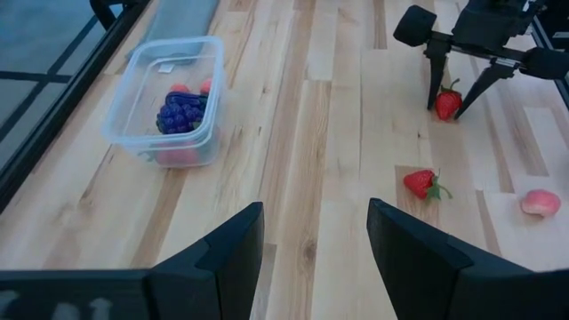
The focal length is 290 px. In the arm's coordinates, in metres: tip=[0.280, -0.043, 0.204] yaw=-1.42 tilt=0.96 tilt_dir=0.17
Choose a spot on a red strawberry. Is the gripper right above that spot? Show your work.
Red strawberry: pixel (449, 98)
Where the gripper would land: (305, 306)
Error right in the picture ≈ 0.198 m
Error up in the picture ≈ 0.240 m
Picture right, in the arm's axes = (cos(yaw), sin(yaw)) = (cos(-1.42), sin(-1.42)) = (0.150, -0.989)
Picture up, in the arm's axes = (-sin(yaw), cos(yaw)) = (0.989, 0.150)
Move = error right × picture right + error up × picture up = 0.198 × (0.150, -0.989) + 0.240 × (0.989, 0.150) = (0.267, -0.160) m
Goal = tip + move = (0.280, -0.043) + (0.267, -0.160) = (0.547, -0.203) m
Length of the move = √(0.267² + (-0.160)²) = 0.311 m
Lined up (within 0.02 m)? 0.311 ≥ 0.02, so no
